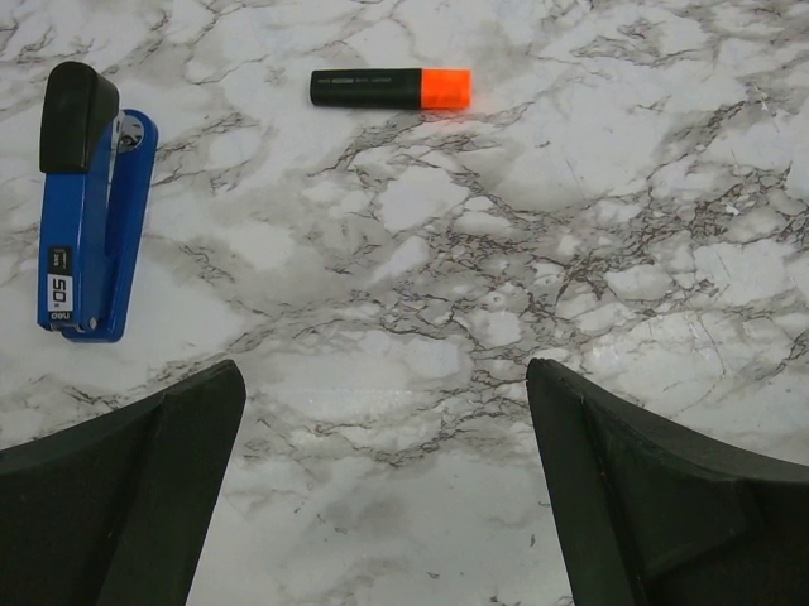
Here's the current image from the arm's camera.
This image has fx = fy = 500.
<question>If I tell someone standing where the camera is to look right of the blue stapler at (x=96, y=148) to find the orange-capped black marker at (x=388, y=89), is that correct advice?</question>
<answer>yes</answer>
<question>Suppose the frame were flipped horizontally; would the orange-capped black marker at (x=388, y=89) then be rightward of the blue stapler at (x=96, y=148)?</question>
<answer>no</answer>
